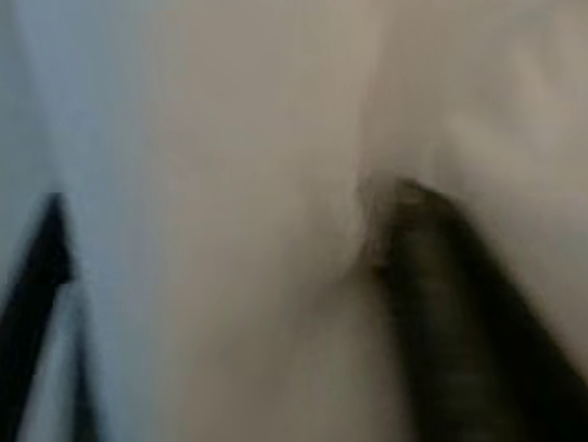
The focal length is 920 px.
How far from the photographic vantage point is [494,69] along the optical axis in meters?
0.154

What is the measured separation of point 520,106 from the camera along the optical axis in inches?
6.07

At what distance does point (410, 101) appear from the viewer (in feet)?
0.497

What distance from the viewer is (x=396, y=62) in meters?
0.152

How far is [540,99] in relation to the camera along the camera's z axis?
15.5cm

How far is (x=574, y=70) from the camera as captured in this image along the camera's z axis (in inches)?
6.18

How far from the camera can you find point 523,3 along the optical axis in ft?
0.513

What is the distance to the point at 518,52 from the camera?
155mm
